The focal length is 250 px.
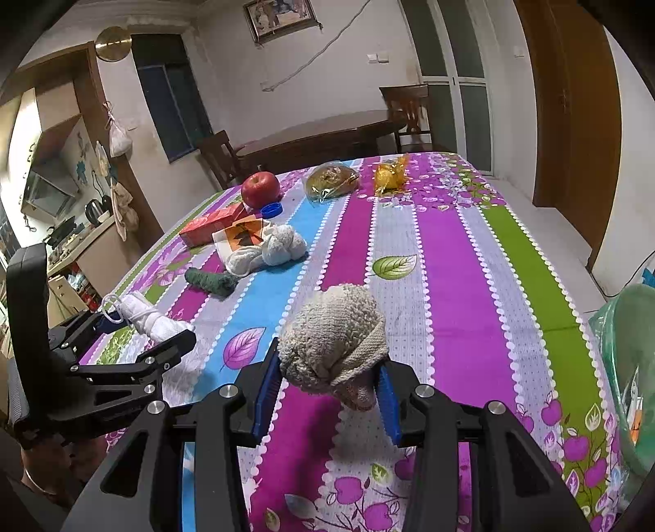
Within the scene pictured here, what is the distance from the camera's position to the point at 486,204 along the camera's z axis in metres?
0.30

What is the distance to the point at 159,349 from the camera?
14.6 cm

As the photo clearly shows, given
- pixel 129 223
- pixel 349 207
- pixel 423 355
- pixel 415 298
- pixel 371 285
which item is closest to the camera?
pixel 423 355

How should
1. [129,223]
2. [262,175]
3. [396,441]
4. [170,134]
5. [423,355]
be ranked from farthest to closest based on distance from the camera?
1. [170,134]
2. [129,223]
3. [262,175]
4. [423,355]
5. [396,441]

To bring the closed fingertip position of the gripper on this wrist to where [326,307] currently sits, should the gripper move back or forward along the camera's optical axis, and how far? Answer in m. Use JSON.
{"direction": "back", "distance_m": 0.029}

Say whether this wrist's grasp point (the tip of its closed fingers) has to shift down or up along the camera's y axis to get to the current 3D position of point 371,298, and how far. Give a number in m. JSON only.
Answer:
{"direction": "up", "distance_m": 0.028}

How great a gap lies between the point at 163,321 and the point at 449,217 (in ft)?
1.10

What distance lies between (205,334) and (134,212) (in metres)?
1.66

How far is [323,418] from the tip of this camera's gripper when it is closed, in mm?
58

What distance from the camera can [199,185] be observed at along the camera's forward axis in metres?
1.84

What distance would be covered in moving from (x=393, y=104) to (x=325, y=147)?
1166 mm

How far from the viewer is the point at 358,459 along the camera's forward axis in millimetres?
121

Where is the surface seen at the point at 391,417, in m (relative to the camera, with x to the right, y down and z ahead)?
(0.020, 0.044, 0.070)

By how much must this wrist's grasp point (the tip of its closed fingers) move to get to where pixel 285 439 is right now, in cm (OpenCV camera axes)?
(-2.9, 6.9, 1.1)

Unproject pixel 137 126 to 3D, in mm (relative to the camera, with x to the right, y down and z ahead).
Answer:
(-1307, -1045, 1103)

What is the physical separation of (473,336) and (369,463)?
11.7cm

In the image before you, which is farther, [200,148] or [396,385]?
[200,148]

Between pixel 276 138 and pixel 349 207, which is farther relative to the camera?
pixel 276 138

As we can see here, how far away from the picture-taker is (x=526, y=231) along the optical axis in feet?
0.77

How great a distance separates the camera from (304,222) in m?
0.37

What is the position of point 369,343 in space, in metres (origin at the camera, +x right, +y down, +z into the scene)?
(0.017, 0.026, 0.098)

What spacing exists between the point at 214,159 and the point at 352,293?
7.251ft

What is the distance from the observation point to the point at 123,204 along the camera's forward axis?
1190mm

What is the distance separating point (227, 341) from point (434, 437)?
0.685ft

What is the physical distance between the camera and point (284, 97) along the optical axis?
189.2cm

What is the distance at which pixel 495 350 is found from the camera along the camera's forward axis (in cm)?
14.9

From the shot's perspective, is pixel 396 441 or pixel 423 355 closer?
pixel 396 441
